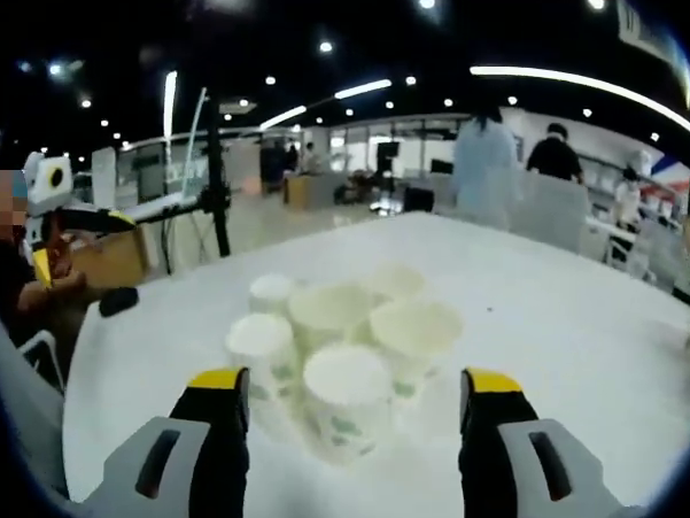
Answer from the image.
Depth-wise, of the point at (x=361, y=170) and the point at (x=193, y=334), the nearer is the point at (x=193, y=334).
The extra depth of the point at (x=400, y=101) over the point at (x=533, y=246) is 13.2 ft.
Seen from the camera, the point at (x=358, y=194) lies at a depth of 17.6 ft.
